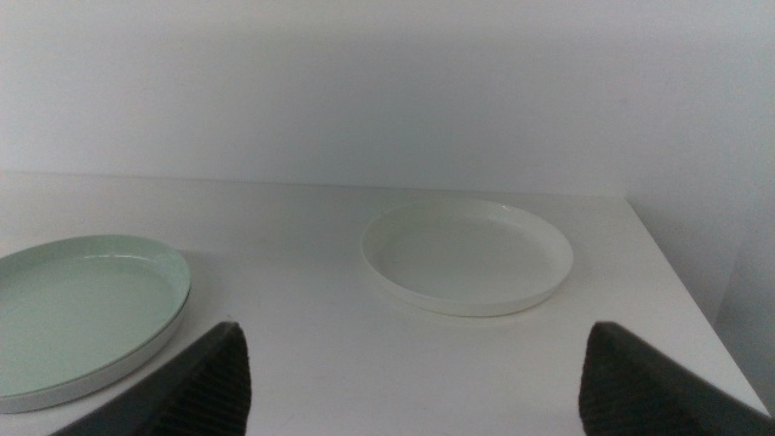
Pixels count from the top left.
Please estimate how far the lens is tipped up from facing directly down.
Roughly 63 deg
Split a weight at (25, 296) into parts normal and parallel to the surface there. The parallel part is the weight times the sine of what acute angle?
Roughly 2 deg
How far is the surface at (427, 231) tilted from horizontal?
Roughly 5 deg
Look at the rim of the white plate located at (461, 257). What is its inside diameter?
Roughly 7 in
